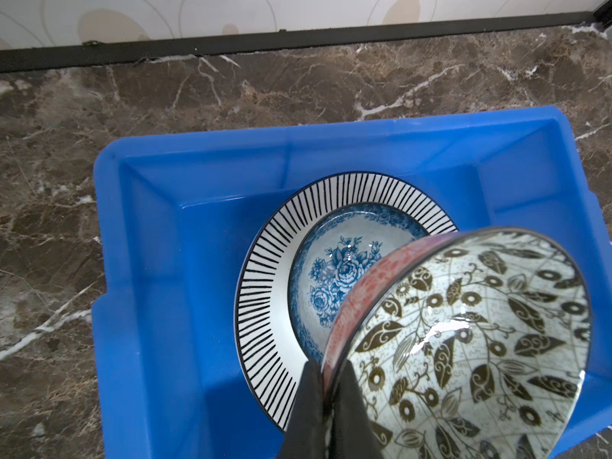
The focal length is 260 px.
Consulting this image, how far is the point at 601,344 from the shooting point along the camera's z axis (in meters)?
0.204

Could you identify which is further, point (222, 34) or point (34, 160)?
point (222, 34)

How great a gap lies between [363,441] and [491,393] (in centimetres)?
10.8

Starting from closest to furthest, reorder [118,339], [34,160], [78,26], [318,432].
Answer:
[318,432], [118,339], [34,160], [78,26]

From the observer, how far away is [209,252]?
0.238m

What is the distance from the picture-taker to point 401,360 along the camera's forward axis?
0.135 meters

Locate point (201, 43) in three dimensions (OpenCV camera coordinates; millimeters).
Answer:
(-109, -185, 284)

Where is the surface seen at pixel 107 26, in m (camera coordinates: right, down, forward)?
(-0.188, -0.182, 0.264)

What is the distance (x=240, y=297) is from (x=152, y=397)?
0.217 ft

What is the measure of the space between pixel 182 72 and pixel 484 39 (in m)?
0.391

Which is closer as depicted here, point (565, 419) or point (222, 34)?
point (565, 419)

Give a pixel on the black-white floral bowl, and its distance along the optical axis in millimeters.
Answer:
[459, 337], 134 millimeters

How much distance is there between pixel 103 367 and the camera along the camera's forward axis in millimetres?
135

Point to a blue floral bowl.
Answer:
(332, 278)

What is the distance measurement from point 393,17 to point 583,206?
301 millimetres

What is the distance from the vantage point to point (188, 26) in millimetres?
282

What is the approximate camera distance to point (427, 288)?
0.426ft

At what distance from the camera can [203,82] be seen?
265 mm

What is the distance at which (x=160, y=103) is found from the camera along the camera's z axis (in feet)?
0.839
